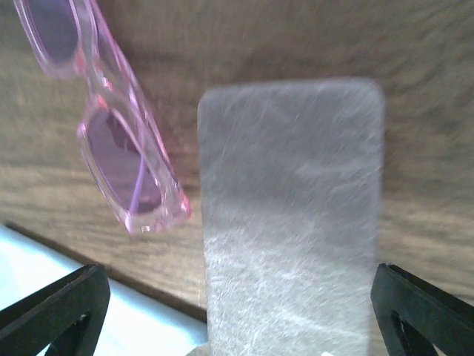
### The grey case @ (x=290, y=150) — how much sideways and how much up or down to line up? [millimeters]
Right by 18 mm, then up by 37 mm.

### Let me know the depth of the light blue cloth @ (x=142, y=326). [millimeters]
Roughly 170 mm.

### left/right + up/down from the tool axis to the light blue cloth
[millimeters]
Left by 58 mm, then down by 81 mm.

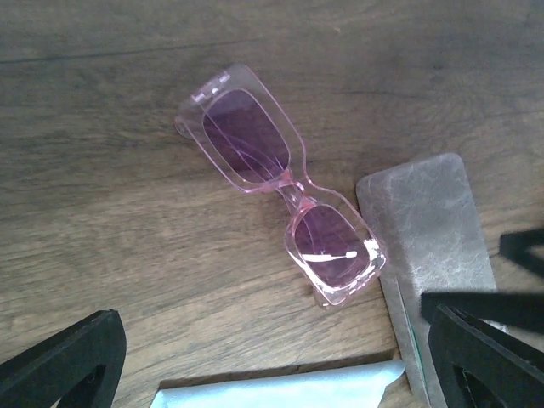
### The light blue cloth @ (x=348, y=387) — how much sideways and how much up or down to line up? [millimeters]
Right by 45 mm, then down by 118 mm.

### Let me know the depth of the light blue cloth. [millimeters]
Roughly 207 mm.

